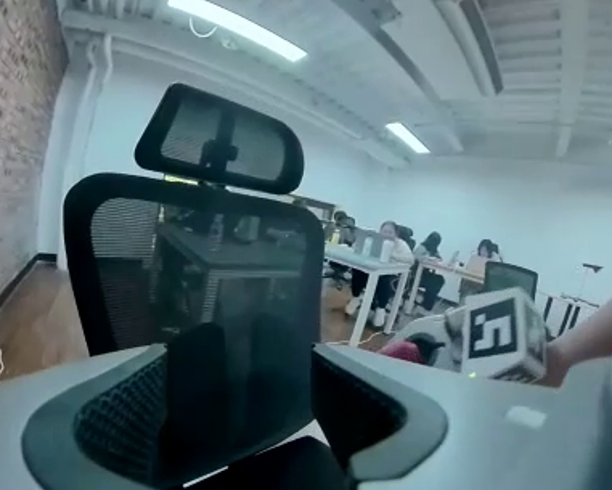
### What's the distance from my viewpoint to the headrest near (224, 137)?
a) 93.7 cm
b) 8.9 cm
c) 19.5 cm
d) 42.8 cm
d) 42.8 cm

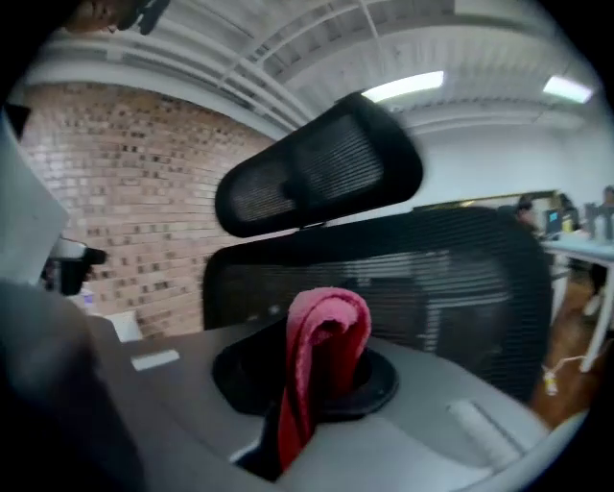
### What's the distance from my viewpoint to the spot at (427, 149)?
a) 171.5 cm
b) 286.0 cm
a) 171.5 cm

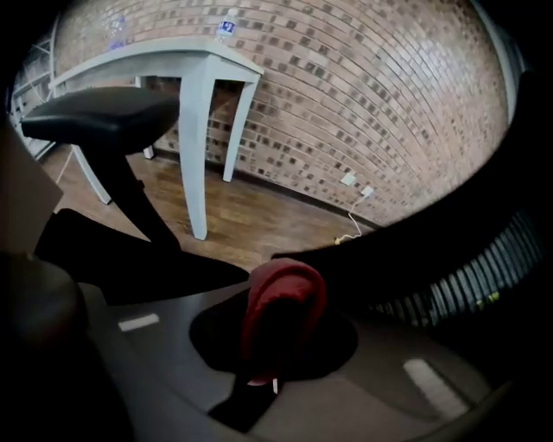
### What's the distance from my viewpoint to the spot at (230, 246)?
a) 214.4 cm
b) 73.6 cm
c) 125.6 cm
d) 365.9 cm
b) 73.6 cm

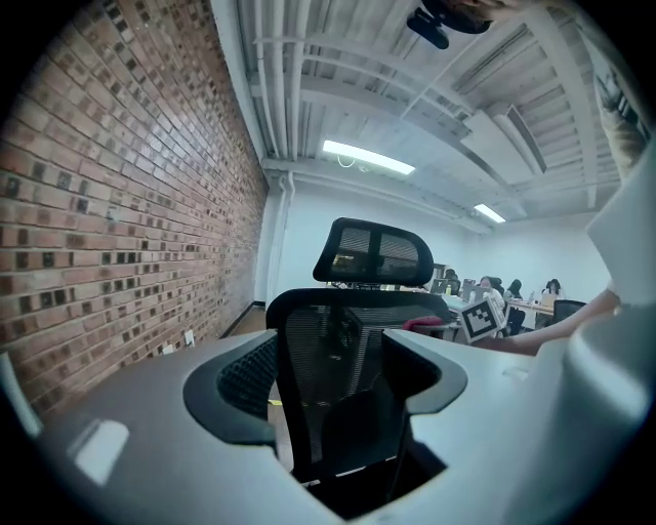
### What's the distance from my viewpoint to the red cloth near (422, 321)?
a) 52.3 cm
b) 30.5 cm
b) 30.5 cm

